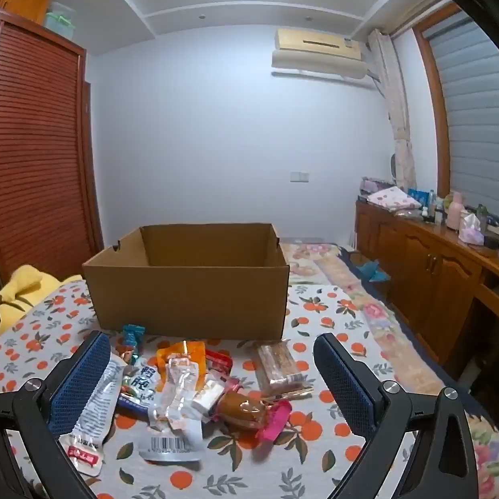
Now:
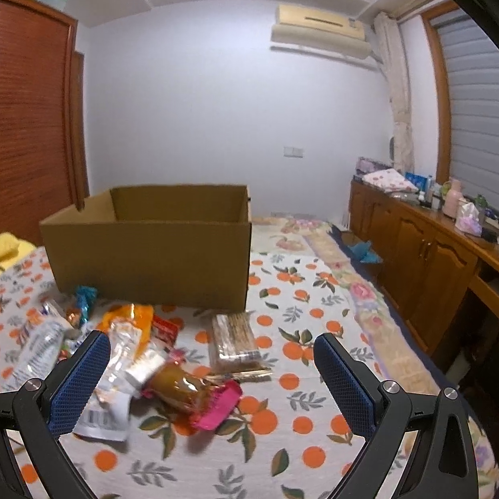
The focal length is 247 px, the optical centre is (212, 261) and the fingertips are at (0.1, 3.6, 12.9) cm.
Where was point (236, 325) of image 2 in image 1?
[279, 353]
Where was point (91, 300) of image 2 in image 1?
[140, 337]
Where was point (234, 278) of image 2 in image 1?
[273, 314]
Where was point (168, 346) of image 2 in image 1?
[224, 376]
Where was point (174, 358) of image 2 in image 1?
[232, 386]
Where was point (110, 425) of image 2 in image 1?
[184, 449]
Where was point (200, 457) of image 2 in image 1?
[264, 465]
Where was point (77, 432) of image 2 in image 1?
[149, 458]
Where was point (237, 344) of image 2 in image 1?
[283, 369]
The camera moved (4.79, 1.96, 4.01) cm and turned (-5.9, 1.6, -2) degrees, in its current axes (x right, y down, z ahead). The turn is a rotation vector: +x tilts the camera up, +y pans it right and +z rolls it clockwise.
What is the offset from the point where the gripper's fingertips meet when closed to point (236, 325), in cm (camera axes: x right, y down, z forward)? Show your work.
Same point in image 1: (279, 353)
Lens distortion: too large to triangulate
Depth by eye ≈ 26.7 cm
Right of the camera ≈ 2.7 cm
Down from the camera ≈ 7.1 cm
Offset = (right, down, depth) - fingertips = (2.7, 7.1, 26.7) - (0.1, 3.6, 12.9) = (2.6, 3.5, 13.8) cm
Is that point where the fingertips would close? no
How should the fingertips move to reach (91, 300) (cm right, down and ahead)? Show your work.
Same point in image 1: (140, 337)
Lens distortion: too large to triangulate
Depth by eye ≈ 31.8 cm
Right of the camera ≈ -17.0 cm
Down from the camera ≈ 5.4 cm
Offset = (right, down, depth) - fingertips = (-17.0, 5.4, 31.8) - (0.1, 3.6, 12.9) = (-17.1, 1.8, 18.9) cm
Is that point where the fingertips would close? no
